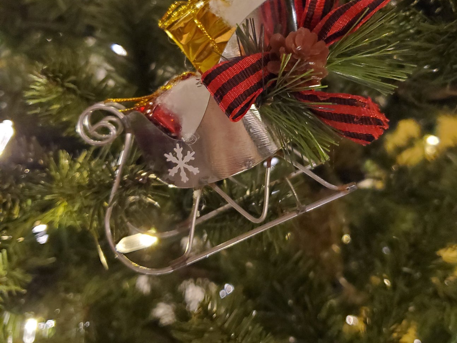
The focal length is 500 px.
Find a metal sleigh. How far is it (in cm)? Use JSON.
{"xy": [201, 153], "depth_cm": 15.9}
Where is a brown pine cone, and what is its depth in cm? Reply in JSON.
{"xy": [299, 53], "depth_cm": 14.2}
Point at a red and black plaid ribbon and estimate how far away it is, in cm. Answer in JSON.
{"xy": [331, 30], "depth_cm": 14.4}
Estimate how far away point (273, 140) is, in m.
0.159
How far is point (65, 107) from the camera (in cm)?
19.3
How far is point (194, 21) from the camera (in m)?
0.158
